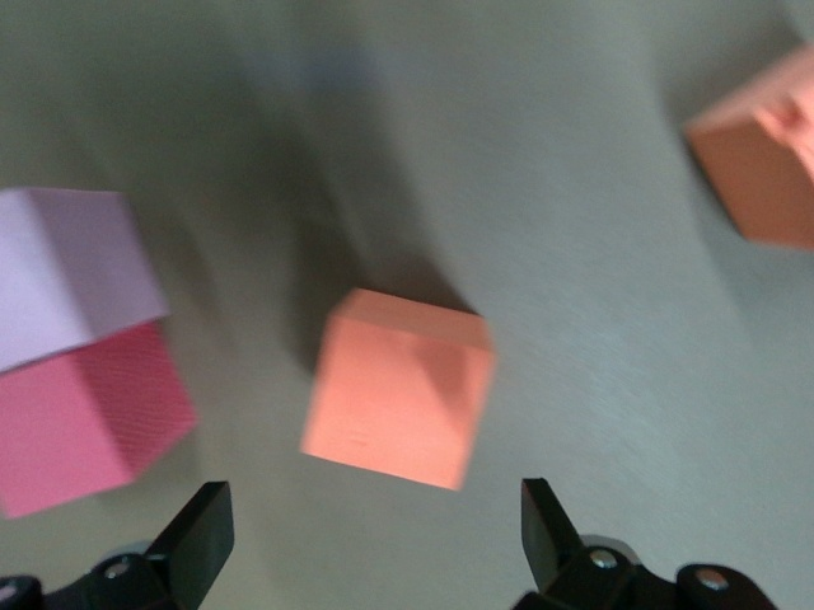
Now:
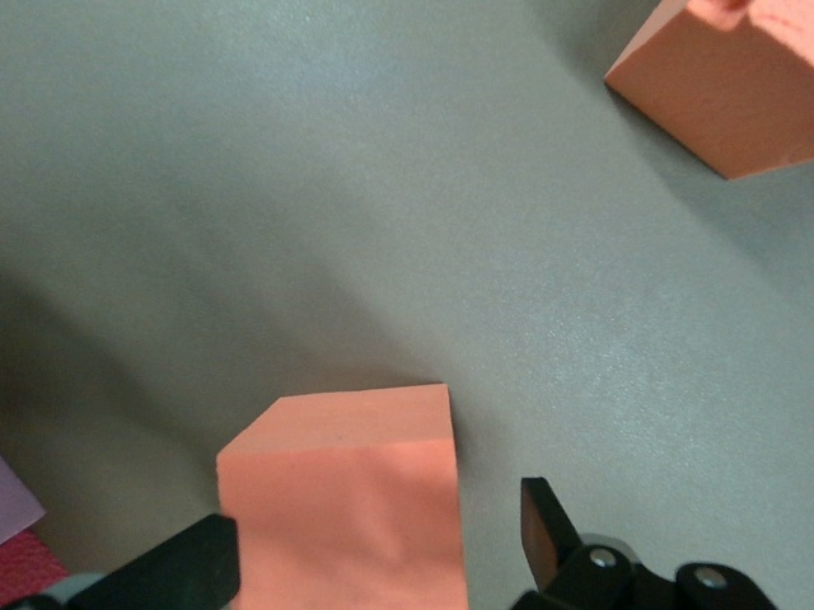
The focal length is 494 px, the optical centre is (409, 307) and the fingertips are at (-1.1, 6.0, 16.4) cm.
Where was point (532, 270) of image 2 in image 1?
[574, 256]
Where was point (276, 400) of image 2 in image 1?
[360, 287]
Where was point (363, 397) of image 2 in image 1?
[424, 307]
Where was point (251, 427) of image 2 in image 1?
[344, 300]
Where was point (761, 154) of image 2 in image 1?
[775, 234]
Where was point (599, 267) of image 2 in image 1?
[624, 271]
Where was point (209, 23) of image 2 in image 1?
out of view
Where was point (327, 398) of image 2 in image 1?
[398, 298]
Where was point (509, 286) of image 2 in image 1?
[553, 263]
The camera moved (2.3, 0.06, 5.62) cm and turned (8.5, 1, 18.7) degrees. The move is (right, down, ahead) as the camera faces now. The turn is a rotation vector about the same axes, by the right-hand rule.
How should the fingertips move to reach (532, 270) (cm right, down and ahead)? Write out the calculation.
Match in image 1: (574, 256)
Lens distortion: small, but the shift is too small to rely on once the turn is undone
Estimated depth ≈ 17.7 cm
Right of the camera = (x - centre x) * depth / focal length = (532 - 409) * 17.7 / 494 = 4.4 cm
Down from the camera = (y - centre y) * depth / focal length = (270 - 307) * 17.7 / 494 = -1.3 cm
From the fingertips = (right, down, depth) - fingertips = (4.4, -1.3, 17.7) - (-1.1, 6.0, 16.4) = (5.5, -7.3, 1.3) cm
Between the fingers? no
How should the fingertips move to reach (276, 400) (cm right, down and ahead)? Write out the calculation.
Match in image 1: (360, 287)
Lens distortion: small
With the camera's turn undone = (360, 287) rotated by (-8.5, -1, -18.7) degrees = (359, 378)
Disparity in x = 359 - 276 = 83 px
Pixels from centre = 359 - 409 = -50 px
Depth = (focal length * move right - pixels from centre * move ahead) / disparity = (494 * 2.3 - (-50) * 5.62) / 83 = (1136.2 - (-281)) / 83 = 1417.2 / 83 = 17.1 cm
Right of the camera = (x - centre x) * depth / focal length = (276 - 409) * 17.1 / 494 = -4.6 cm
Down from the camera = (y - centre y) * depth / focal length = (400 - 307) * 17.1 / 494 = 3.2 cm
From the fingertips = (right, down, depth) - fingertips = (-4.6, 3.2, 17.1) - (-1.1, 6.0, 16.4) = (-3.5, -2.8, 0.7) cm
Between the fingers? no
